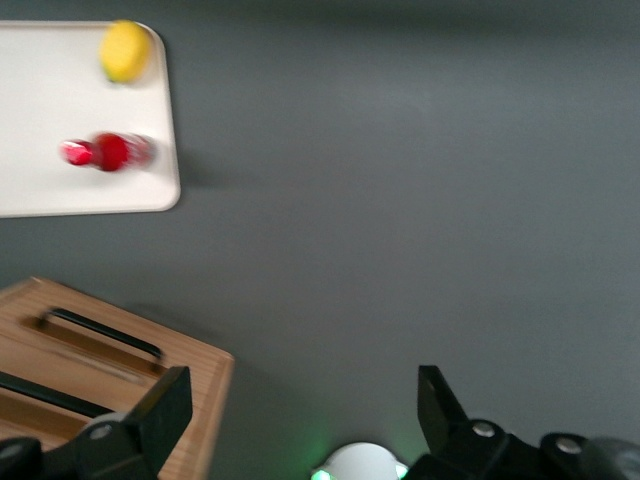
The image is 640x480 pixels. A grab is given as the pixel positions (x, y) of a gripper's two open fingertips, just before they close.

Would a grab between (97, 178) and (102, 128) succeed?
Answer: Yes

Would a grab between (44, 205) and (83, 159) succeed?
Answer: No

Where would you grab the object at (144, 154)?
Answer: [[97, 128], [103, 179]]

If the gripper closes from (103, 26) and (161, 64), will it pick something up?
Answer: Yes

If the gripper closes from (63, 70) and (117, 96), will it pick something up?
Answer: No

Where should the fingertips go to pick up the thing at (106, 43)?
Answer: [[118, 86], [139, 22]]

